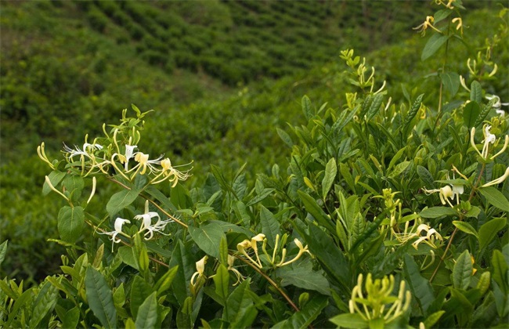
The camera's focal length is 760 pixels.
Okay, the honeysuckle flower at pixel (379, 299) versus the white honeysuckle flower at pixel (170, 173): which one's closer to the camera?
The honeysuckle flower, by the look of it.

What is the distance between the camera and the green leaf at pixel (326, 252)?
It's 68.2cm away.

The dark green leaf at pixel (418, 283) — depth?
I'd estimate 68.9cm.

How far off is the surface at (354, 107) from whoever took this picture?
103.5cm from the camera.

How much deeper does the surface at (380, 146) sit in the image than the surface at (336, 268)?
30.8cm more distance.

